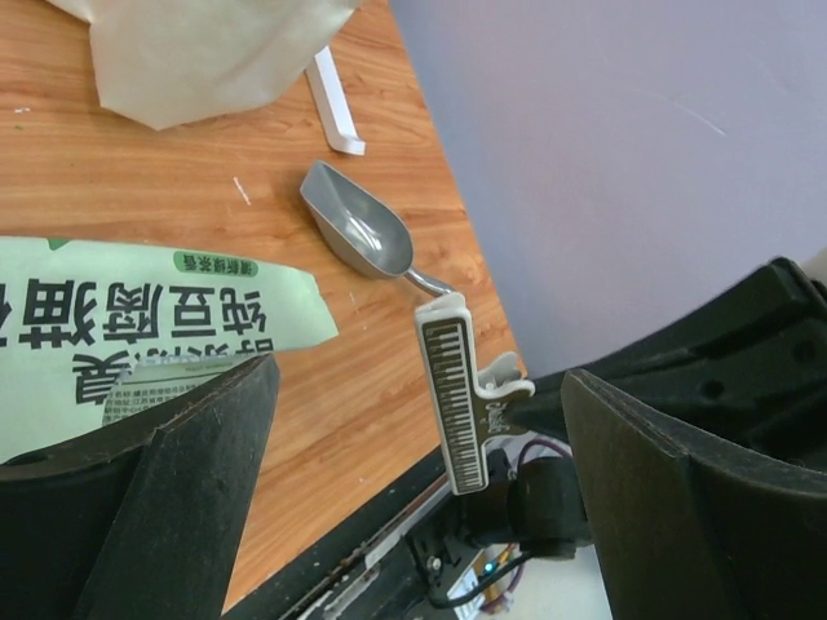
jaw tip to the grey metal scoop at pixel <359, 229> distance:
0.40 m
